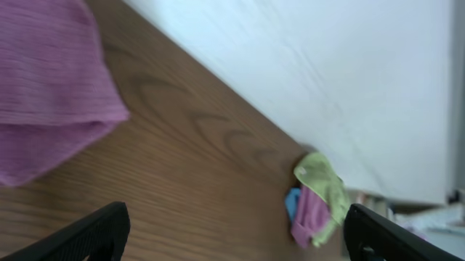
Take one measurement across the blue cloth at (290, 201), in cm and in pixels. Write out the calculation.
Real size ~ 7.7 cm
Opposite edges: (288, 215), (294, 187)
Size in pixels = sqrt((294 - 288)**2 + (215 - 187)**2) = 29 px
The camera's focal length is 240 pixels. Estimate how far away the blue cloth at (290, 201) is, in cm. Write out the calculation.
Distance = focal length * real size / size in pixels = 240 * 7.7 / 29 = 63.7 cm
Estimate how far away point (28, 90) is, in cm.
20.8
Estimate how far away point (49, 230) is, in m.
0.245
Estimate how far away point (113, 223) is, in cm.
8.5
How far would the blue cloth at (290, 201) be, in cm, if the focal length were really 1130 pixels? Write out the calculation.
Distance = focal length * real size / size in pixels = 1130 * 7.7 / 29 = 300.0 cm
